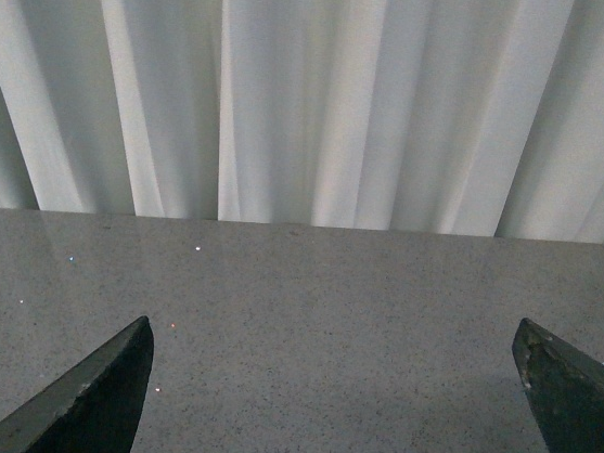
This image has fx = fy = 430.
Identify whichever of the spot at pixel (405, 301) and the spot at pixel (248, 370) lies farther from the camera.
The spot at pixel (405, 301).

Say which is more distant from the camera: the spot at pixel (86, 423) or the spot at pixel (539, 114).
The spot at pixel (539, 114).

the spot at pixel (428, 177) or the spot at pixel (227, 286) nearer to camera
The spot at pixel (227, 286).

